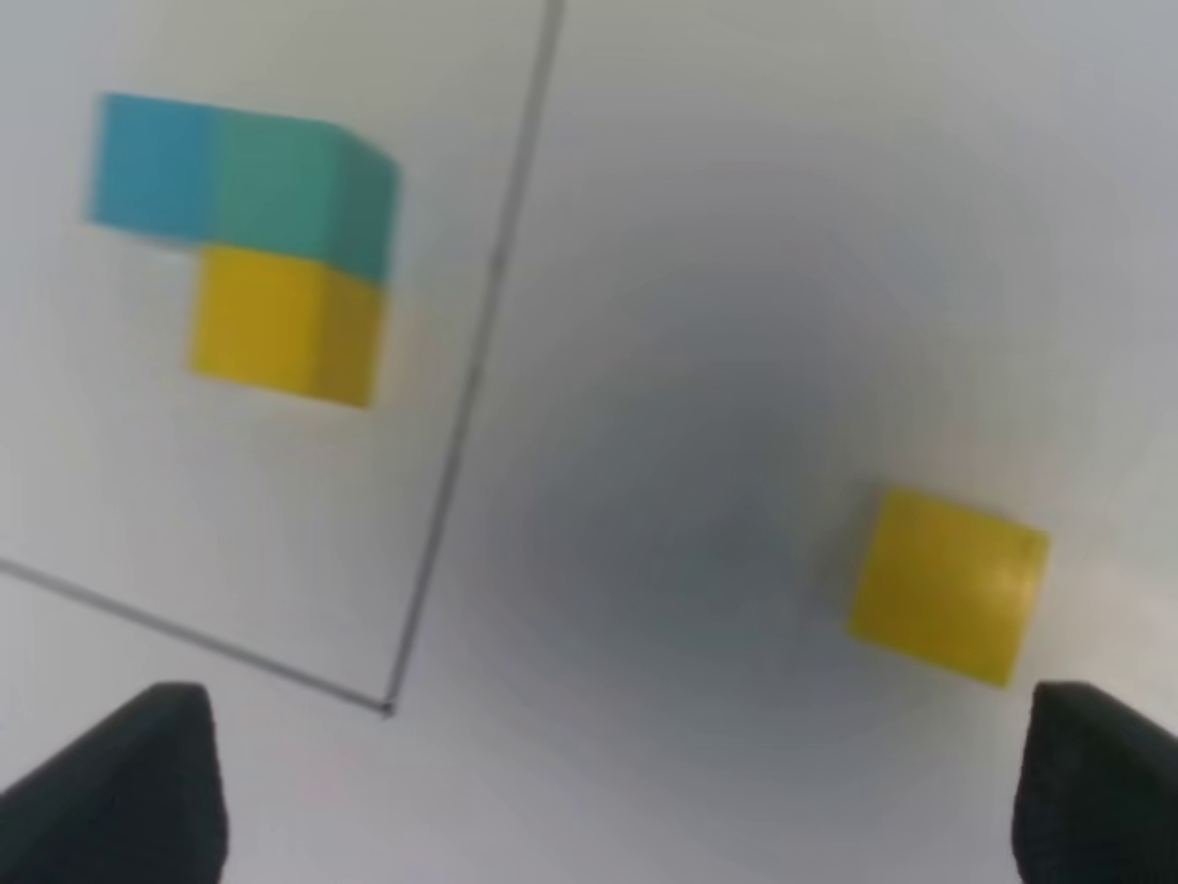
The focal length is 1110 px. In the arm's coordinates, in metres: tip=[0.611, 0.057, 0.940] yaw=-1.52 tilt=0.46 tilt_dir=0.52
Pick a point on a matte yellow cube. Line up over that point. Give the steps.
Matte yellow cube: at (954, 571)
Spot straight below the gripper: (762, 557)
Offset right in the picture ≈ 0.048 m
Offset up in the picture ≈ 0.001 m
Picture right, in the arm's axes = (cos(yaw), sin(yaw)) = (cos(-1.52), sin(-1.52)) = (0.051, -0.999)
Picture up, in the arm's axes = (-sin(yaw), cos(yaw)) = (0.999, 0.051)
Move = offset right × picture right + offset up × picture up = 0.048 × (0.051, -0.999) + 0.001 × (0.999, 0.051) = (0.003, -0.048) m
Goal = tip + move = (0.611, 0.057) + (0.003, -0.048) = (0.614, 0.009) m
Distance to move = √(0.003² + (-0.048)²) = 0.048 m
Lined up before moving (within 0.02 m)? 0.048 ≥ 0.02, so no
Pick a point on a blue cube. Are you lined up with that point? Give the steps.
Blue cube: at (153, 183)
Spot straight below the gripper: (762, 557)
Offset right in the picture ≈ -0.164 m
Offset up in the picture ≈ 0.106 m
Picture right, in the arm's axes = (cos(yaw), sin(yaw)) = (cos(-1.52), sin(-1.52)) = (0.051, -0.999)
Picture up, in the arm's axes = (-sin(yaw), cos(yaw)) = (0.999, 0.051)
Move = offset right × picture right + offset up × picture up = -0.164 × (0.051, -0.999) + 0.106 × (0.999, 0.051) = (0.098, 0.169) m
Goal = tip + move = (0.611, 0.057) + (0.098, 0.169) = (0.709, 0.226) m
Distance to move = √(0.098² + 0.169²) = 0.195 m
Lined up (within 0.02 m)? 0.195 ≥ 0.02, so no
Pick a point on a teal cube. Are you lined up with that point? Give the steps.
Teal cube: at (304, 192)
Spot straight below the gripper: (762, 557)
Offset right in the picture ≈ -0.120 m
Offset up in the picture ≈ 0.102 m
Picture right, in the arm's axes = (cos(yaw), sin(yaw)) = (cos(-1.52), sin(-1.52)) = (0.051, -0.999)
Picture up, in the arm's axes = (-sin(yaw), cos(yaw)) = (0.999, 0.051)
Move = offset right × picture right + offset up × picture up = -0.120 × (0.051, -0.999) + 0.102 × (0.999, 0.051) = (0.096, 0.125) m
Goal = tip + move = (0.611, 0.057) + (0.096, 0.125) = (0.707, 0.182) m
Distance to move = √(0.096² + 0.125²) = 0.158 m
Lined up (within 0.02 m)? 0.158 ≥ 0.02, so no
